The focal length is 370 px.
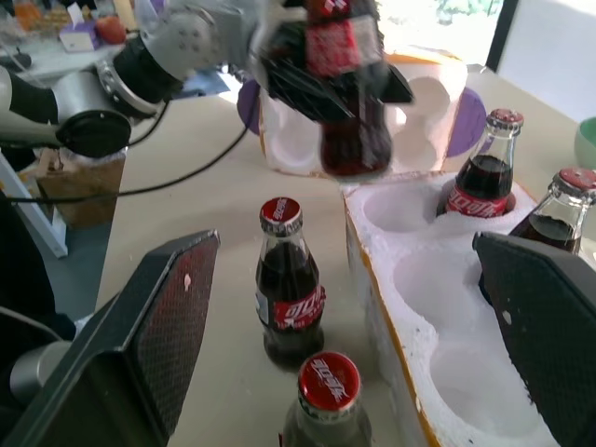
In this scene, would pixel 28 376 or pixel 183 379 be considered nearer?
pixel 183 379

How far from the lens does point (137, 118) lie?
354mm

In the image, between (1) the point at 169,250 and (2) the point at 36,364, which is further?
(2) the point at 36,364

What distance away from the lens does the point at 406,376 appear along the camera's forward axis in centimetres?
23.9

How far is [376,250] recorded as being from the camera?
1.007ft

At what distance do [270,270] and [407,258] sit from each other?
118 mm

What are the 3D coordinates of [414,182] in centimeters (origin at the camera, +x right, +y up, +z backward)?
(12.0, 4.1, -36.3)

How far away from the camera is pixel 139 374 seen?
0.188 ft

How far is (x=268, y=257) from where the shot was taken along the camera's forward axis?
0.26 metres

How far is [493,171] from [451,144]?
0.25 m

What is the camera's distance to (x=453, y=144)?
1.759 feet

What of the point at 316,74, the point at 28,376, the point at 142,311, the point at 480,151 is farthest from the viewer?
the point at 28,376

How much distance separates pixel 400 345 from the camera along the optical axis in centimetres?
24.8

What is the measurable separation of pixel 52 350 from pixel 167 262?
0.53 m

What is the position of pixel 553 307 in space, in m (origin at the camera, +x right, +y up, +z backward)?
(0.049, -0.016, -0.068)

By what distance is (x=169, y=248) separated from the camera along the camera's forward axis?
80 millimetres

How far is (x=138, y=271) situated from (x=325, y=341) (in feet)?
1.00

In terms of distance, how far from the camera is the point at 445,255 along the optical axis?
305 mm

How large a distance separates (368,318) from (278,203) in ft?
0.50

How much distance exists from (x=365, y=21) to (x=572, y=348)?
210 mm

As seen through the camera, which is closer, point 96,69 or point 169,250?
point 169,250

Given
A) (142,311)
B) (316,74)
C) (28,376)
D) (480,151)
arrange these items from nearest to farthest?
(142,311), (316,74), (480,151), (28,376)

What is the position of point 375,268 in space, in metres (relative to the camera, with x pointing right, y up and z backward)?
(0.066, -0.036, -0.295)
